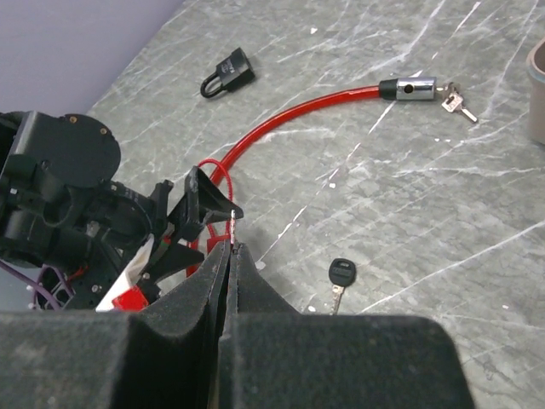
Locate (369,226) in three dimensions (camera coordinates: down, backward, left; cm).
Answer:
(2.3, -40.5, -10.3)

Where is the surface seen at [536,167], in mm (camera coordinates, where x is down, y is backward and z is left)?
(-35, -366, -250)

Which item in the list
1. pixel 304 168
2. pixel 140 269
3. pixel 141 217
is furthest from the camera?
pixel 304 168

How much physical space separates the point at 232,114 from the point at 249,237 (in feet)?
0.65

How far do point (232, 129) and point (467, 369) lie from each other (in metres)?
0.40

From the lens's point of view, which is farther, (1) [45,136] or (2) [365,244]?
(2) [365,244]

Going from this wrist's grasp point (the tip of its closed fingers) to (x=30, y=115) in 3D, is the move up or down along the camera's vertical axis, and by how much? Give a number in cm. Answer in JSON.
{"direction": "up", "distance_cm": 7.8}

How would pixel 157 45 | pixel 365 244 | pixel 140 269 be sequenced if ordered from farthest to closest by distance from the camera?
pixel 157 45
pixel 365 244
pixel 140 269

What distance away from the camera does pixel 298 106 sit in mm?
493

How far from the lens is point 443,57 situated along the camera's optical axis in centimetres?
45.0

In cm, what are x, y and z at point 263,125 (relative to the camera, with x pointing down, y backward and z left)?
(-10.7, -50.3, 1.3)

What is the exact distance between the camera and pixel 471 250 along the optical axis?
0.36 m

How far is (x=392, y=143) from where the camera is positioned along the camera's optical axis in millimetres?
432

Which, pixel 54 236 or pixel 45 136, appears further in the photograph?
pixel 54 236

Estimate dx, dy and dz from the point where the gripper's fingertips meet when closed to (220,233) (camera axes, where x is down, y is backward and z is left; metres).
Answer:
(0.019, -0.324, 0.050)

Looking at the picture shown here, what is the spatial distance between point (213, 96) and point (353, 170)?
26.8 centimetres

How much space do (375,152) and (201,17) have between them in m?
0.45

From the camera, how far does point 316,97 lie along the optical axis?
0.50 m

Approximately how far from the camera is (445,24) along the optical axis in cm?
46.7

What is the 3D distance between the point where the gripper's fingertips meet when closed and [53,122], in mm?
180

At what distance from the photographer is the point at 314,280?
404mm

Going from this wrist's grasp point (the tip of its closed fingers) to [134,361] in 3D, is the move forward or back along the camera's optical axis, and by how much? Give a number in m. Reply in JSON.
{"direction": "back", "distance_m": 0.115}

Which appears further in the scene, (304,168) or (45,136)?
(304,168)

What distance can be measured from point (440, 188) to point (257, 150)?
23.0cm

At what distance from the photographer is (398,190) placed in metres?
0.41

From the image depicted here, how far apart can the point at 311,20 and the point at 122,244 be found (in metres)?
0.43

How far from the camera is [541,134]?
1.164 feet
